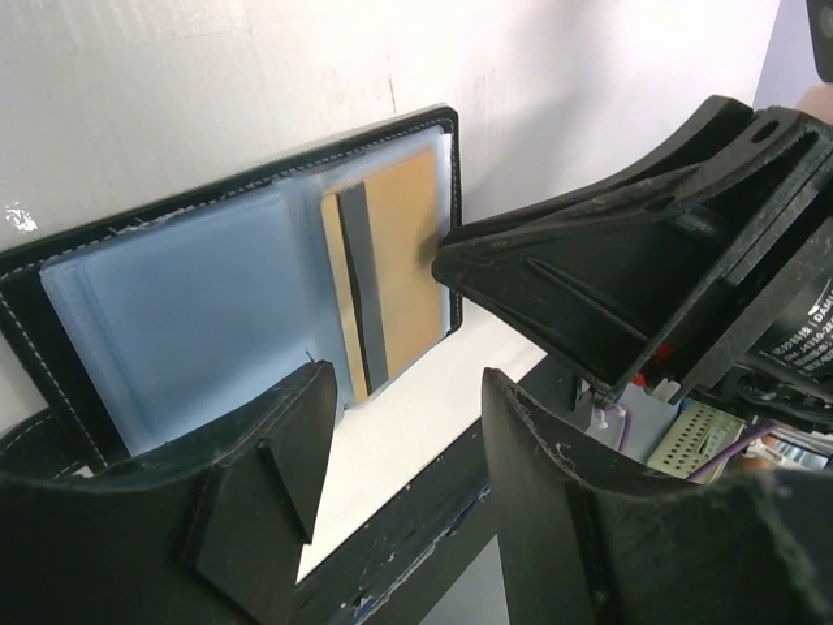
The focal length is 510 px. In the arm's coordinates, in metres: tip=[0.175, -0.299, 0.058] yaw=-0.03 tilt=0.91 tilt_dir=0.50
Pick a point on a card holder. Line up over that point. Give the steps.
Card holder: at (169, 300)
Spot straight below the gripper: (309, 322)
Error right in the image ≈ -0.043 m
Error up in the image ≈ 0.023 m
Image right, in the arm's axes = (cos(yaw), sin(yaw)) = (cos(-0.03), sin(-0.03)) = (1.000, -0.030)
Image up, in the arm's axes = (-sin(yaw), cos(yaw)) = (0.030, 1.000)
Move = error right × image right + error up × image up = -0.043 × (1.000, -0.030) + 0.023 × (0.030, 1.000) = (-0.042, 0.024) m
Target = tip + move = (0.175, -0.299) + (-0.042, 0.024) = (0.133, -0.275) m
Length of the move = √((-0.042)² + 0.024²) = 0.048 m
Lined up before moving (within 0.02 m)? 0.048 ≥ 0.02, so no
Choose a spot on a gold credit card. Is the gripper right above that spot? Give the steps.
Gold credit card: at (404, 261)
Spot straight below the gripper: (309, 322)
Error right in the image ≈ 0.044 m
Error up in the image ≈ 0.011 m
Image right, in the arm's axes = (cos(yaw), sin(yaw)) = (cos(-0.03), sin(-0.03)) = (1.000, -0.030)
Image up, in the arm's axes = (-sin(yaw), cos(yaw)) = (0.030, 1.000)
Move = error right × image right + error up × image up = 0.044 × (1.000, -0.030) + 0.011 × (0.030, 1.000) = (0.044, 0.010) m
Target = tip + move = (0.175, -0.299) + (0.044, 0.010) = (0.219, -0.289) m
Length of the move = √(0.044² + 0.010²) = 0.045 m
Lined up (within 0.02 m)? 0.045 ≥ 0.02, so no
